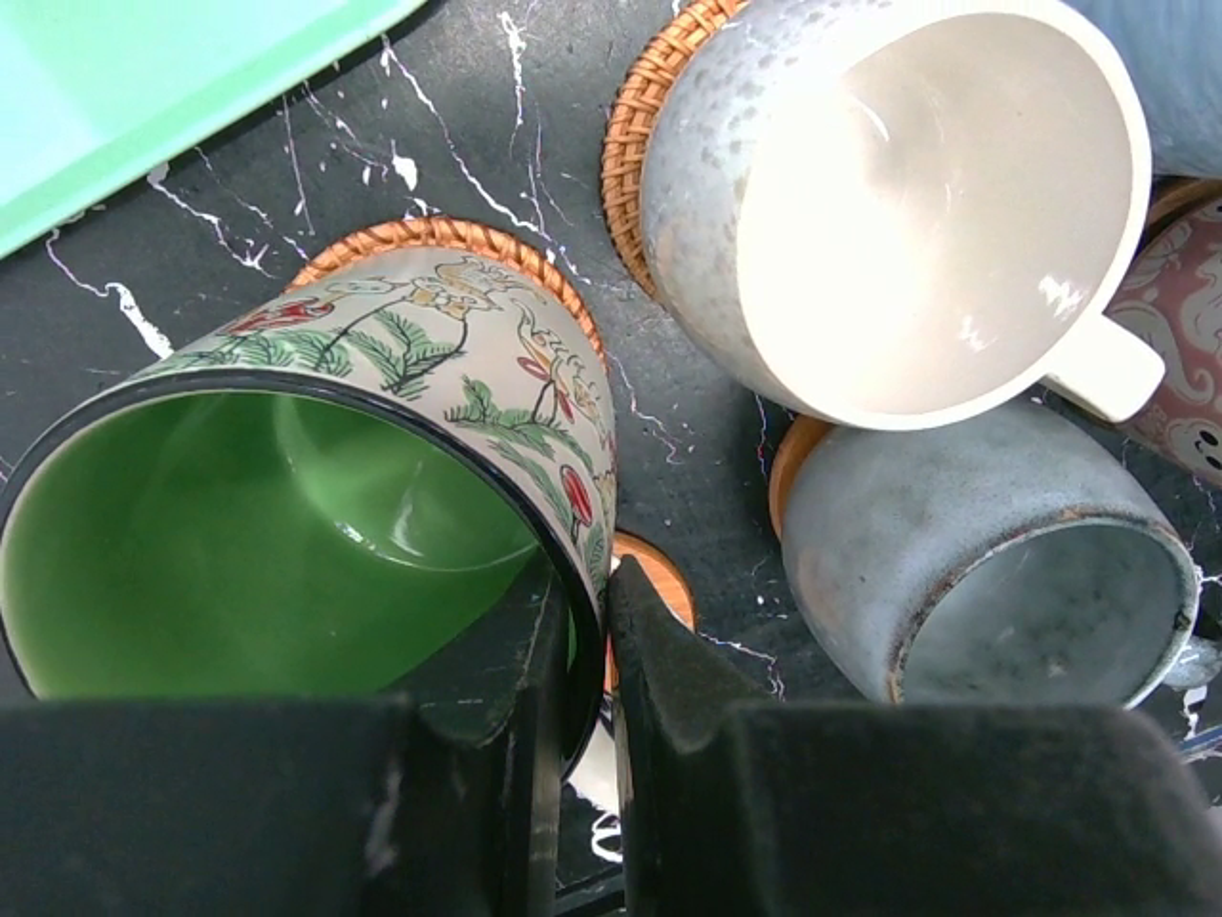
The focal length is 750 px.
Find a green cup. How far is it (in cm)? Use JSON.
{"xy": [298, 501], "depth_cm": 17.9}
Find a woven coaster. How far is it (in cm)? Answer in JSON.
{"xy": [659, 65], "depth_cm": 19.8}
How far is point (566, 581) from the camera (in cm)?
11.4
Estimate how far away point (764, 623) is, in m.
0.294
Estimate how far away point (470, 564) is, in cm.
18.9
